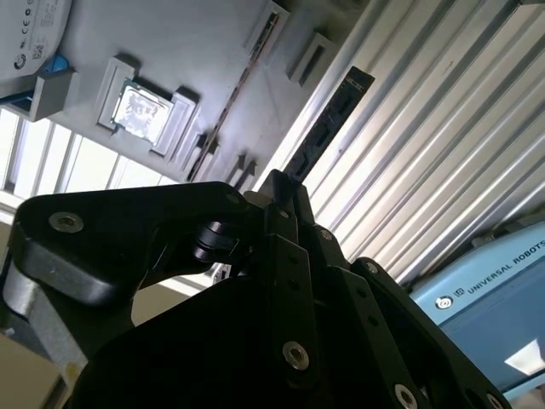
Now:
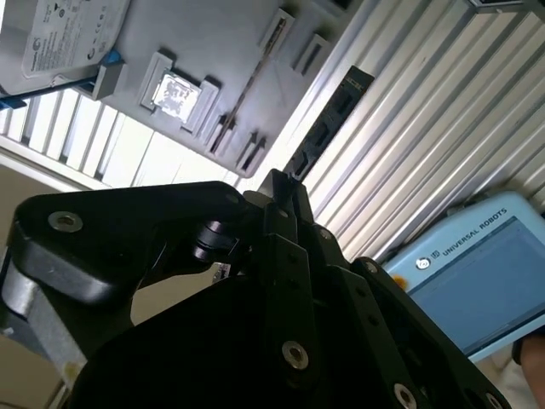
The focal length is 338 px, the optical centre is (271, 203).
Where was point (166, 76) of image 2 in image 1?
[128, 88]
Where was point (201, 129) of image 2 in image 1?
[176, 152]
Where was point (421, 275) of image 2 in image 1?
[442, 315]
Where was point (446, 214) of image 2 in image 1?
[472, 245]
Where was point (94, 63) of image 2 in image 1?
[28, 74]
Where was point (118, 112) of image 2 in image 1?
[73, 132]
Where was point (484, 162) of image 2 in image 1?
[517, 184]
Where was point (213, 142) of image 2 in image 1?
[190, 169]
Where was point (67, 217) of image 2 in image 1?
on the gripper
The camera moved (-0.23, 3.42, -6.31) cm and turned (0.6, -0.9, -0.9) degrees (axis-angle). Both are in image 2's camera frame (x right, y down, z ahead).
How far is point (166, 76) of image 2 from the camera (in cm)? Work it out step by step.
Same point in image 1: (128, 88)
Lens distortion: small
With the camera's turn undone = (128, 88) rotated by (-0.6, 0.9, 0.9) degrees = (136, 90)
Shift in x = 136 - 166 = -30 px
Pixels from centre = 136 - 271 = -135 px
Depth = (focal length × move right - pixels from centre × move ahead) / shift = (338 × (-0.23) - (-135) × (-6.31)) / (-30) = (-77.74 - 851.85) / (-30) = -929.59 / (-30) = 31.0 cm
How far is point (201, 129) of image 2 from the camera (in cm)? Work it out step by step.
Same point in image 1: (176, 152)
Lens distortion: small
With the camera's turn undone = (176, 152) rotated by (-0.6, 0.9, 0.9) degrees = (183, 154)
Shift in y = 154 - 129 = 25 px
Pixels from centre = 154 - 203 = -49 px
Depth = (focal length × move down - pixels from centre × move ahead) / shift = (338 × 3.42 - (-49) × (-6.31)) / 25 = (1155.96 - 309.19) / 25 = 846.77 / 25 = 33.9 cm
